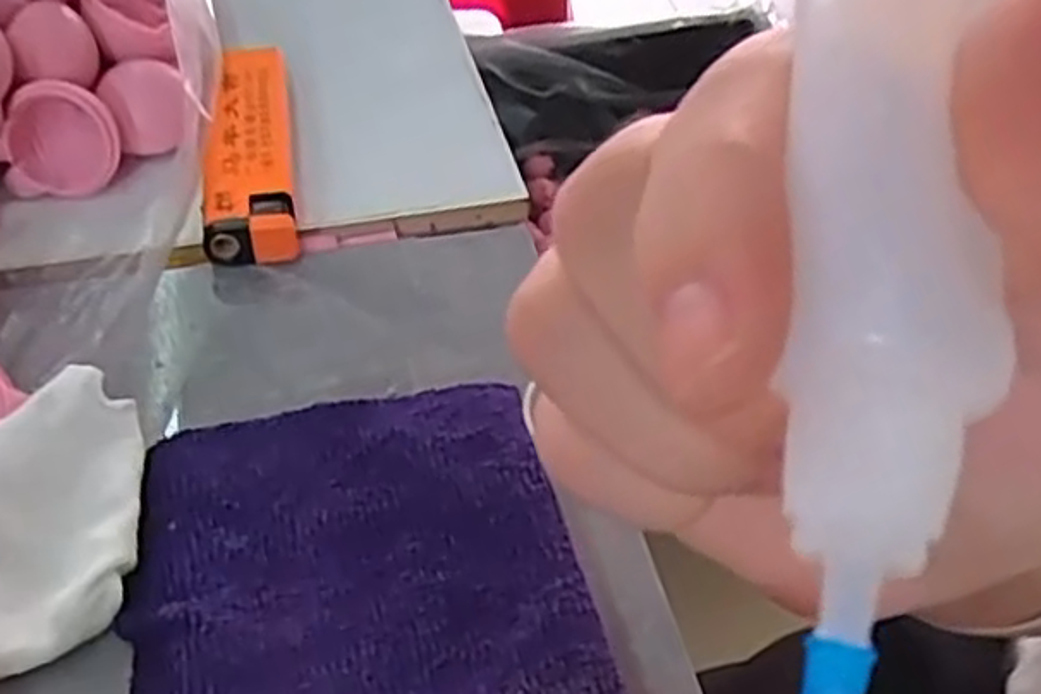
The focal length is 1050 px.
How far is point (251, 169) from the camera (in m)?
0.276
